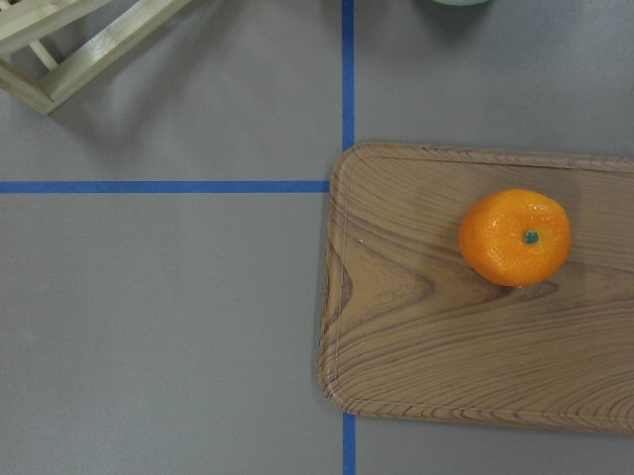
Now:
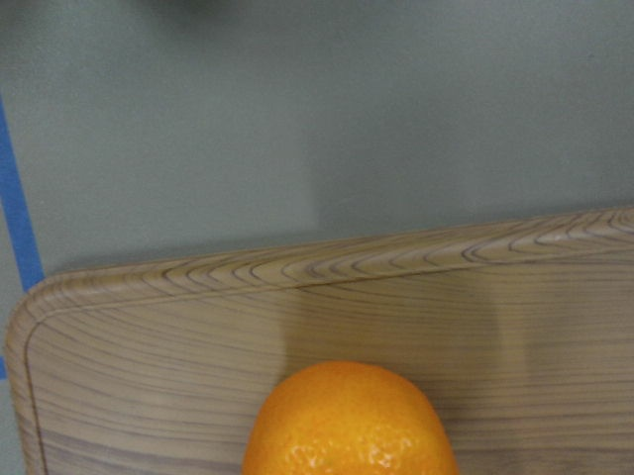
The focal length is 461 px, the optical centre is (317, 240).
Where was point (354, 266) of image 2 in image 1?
[516, 159]
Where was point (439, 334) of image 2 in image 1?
[552, 198]
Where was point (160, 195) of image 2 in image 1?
[423, 115]
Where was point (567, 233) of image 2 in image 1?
[617, 162]
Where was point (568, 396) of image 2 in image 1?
[611, 238]
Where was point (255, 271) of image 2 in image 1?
[468, 153]
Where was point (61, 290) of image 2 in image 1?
[374, 147]
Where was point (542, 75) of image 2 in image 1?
[611, 94]
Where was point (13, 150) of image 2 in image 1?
[356, 82]
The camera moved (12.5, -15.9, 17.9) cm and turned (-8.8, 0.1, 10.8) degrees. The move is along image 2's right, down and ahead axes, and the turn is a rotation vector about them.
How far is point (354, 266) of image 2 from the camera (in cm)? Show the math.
Match in image 1: (516, 159)
Lens distortion: small
Corrected for the turn = (516, 159) rotated by (8.8, -0.1, -10.8) degrees = (498, 46)
Disparity in y = 46 − 266 = -220 px
Pixels from centre = 46 − 240 = -194 px
Depth = (focal length × move down − pixels from centre × move ahead) / disparity = (461 × (-15.9) − (-194) × 17.9) / (-220) = (-7329.9 − (-3472.6)) / (-220) = -3857.3 / (-220) = 17.5 cm
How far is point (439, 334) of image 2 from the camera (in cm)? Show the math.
Match in image 1: (552, 198)
Lens distortion: small
Corrected for the turn = (552, 198) rotated by (8.8, -0.1, -10.8) degrees = (540, 80)
Disparity in y = 80 − 334 = -254 px
Pixels from centre = 80 − 240 = -160 px
Depth = (focal length × move down − pixels from centre × move ahead) / disparity = (461 × (-15.9) − (-160) × 17.9) / (-254) = (-7329.9 − (-2864)) / (-254) = -4465.9 / (-254) = 17.6 cm
